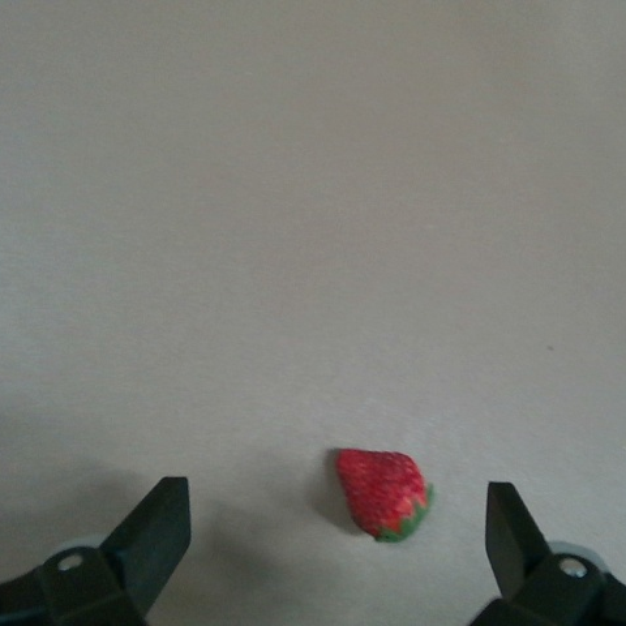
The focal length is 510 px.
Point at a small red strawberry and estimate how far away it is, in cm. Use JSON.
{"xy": [387, 494], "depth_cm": 17.5}
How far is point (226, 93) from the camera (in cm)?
21.2
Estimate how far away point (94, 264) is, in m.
0.18
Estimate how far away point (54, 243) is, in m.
0.17
